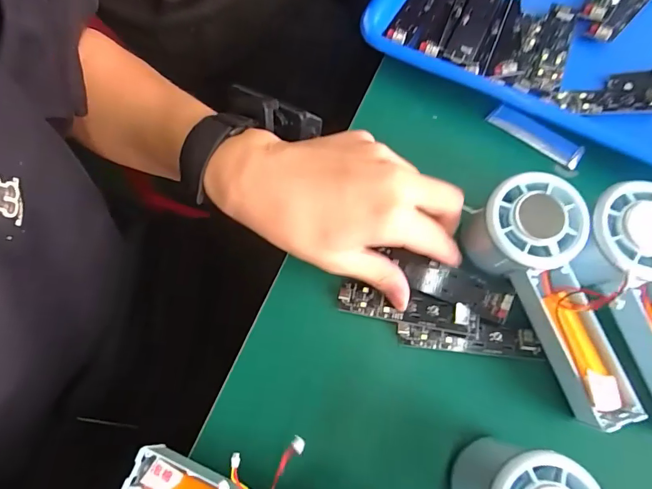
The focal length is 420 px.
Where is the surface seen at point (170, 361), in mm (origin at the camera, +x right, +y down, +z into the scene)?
(-146, 110, 388)

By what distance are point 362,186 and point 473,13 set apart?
9.03 inches

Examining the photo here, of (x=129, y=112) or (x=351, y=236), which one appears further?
(x=129, y=112)

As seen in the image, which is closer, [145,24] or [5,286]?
[5,286]

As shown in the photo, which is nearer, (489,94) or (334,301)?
(334,301)

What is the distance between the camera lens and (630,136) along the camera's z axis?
334 mm

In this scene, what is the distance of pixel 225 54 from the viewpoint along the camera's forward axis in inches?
17.71

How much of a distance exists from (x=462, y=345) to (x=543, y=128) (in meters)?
0.18

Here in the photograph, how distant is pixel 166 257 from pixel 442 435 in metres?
0.29

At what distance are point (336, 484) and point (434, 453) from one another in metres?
0.06

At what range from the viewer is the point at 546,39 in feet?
1.17

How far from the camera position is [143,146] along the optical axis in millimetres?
290

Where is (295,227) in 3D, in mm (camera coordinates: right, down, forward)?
(-18, -9, 242)

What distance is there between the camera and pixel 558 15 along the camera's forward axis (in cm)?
36.1

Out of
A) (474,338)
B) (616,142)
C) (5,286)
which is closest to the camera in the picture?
(5,286)

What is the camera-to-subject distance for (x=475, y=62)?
34.4cm

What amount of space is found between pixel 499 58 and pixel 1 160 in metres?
0.35

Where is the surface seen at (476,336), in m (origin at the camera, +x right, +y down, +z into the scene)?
(0.098, 0.060, 0.281)

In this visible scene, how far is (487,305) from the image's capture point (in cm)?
28.5

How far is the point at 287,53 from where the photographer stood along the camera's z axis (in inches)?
18.02

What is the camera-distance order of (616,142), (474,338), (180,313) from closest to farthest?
(474,338) < (616,142) < (180,313)

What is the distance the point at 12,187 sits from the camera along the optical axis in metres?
0.22

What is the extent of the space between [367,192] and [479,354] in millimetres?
136
